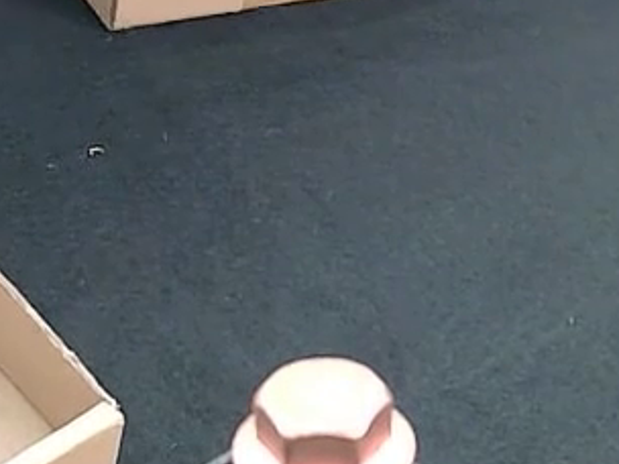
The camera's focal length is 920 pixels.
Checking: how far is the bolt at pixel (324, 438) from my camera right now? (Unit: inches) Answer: 4.2
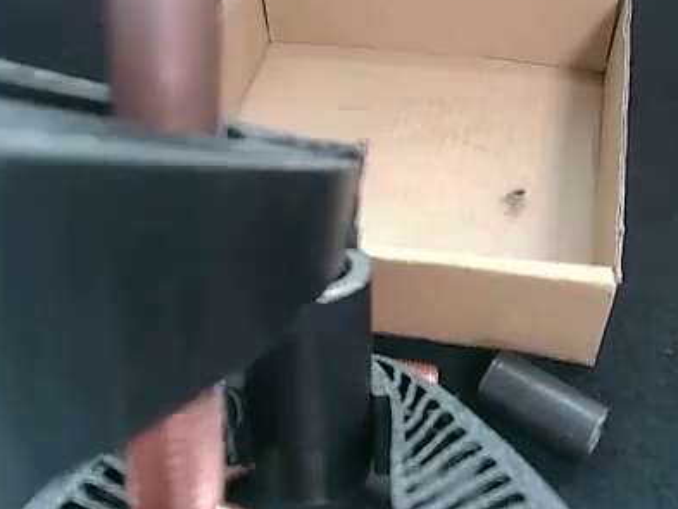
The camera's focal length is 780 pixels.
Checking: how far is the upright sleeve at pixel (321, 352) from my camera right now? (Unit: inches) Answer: 4.4
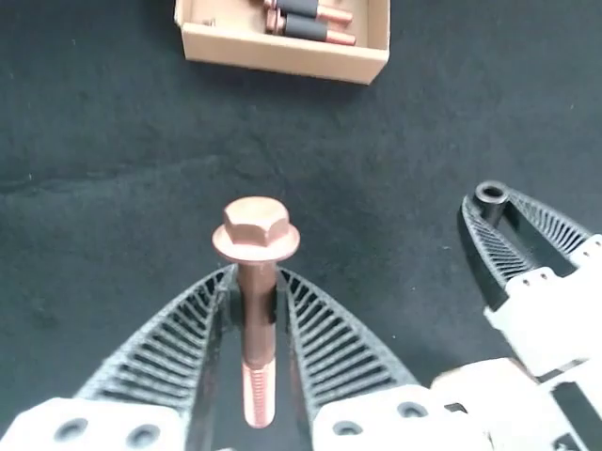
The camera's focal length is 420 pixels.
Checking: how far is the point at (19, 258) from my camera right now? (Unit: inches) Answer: 11.4
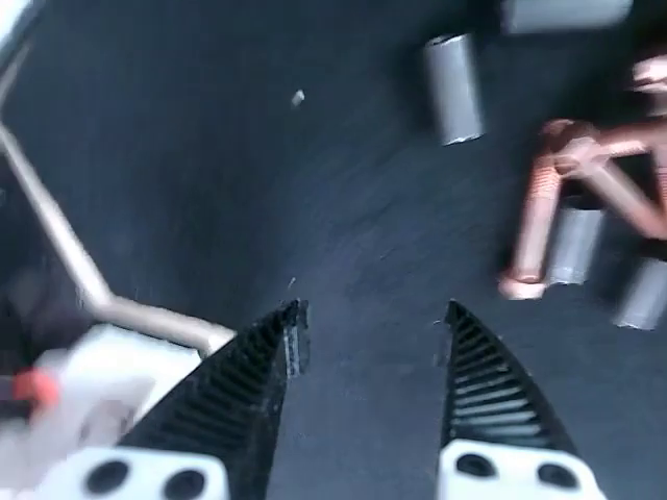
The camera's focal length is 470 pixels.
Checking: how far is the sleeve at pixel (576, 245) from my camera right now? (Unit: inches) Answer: 7.8
